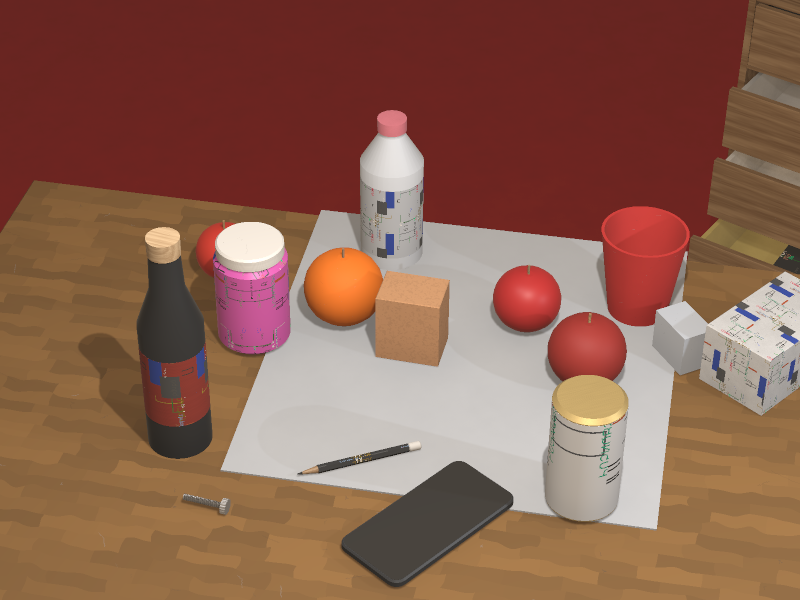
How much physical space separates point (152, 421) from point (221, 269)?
0.170 meters

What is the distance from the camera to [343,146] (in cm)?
380.7

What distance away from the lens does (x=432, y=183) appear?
12.146 ft

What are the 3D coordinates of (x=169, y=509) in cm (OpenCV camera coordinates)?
(-20.6, 18.8, 165.3)

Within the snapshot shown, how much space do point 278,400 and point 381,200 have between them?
24.7 cm

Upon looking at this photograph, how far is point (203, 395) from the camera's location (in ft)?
5.508

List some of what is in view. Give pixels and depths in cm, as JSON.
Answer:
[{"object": "cup", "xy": [640, 274], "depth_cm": 180.8}, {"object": "pencil", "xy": [363, 458], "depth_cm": 169.5}]

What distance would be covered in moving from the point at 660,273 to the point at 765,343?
13.3cm

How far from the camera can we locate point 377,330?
1798 millimetres

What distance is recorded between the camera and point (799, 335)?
1.745 metres

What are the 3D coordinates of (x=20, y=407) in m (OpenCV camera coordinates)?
(-0.362, 0.103, 1.761)

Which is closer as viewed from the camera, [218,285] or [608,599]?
[608,599]

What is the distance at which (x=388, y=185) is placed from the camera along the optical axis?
1.867 meters

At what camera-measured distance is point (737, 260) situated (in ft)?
10.167

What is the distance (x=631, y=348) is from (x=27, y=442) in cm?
59.4

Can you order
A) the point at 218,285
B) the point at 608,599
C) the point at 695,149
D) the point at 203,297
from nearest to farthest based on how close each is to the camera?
the point at 608,599 < the point at 218,285 < the point at 203,297 < the point at 695,149

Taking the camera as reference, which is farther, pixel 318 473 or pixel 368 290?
pixel 368 290

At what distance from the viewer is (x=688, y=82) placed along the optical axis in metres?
4.015
